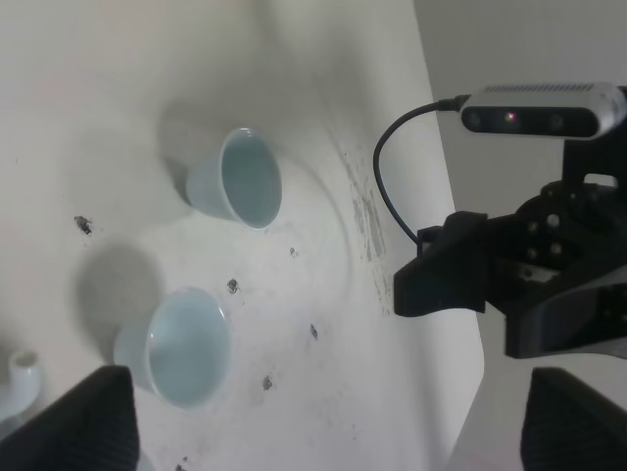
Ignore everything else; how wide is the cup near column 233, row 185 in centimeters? ~5.2 centimeters
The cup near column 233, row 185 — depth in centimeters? ~36.4 centimeters
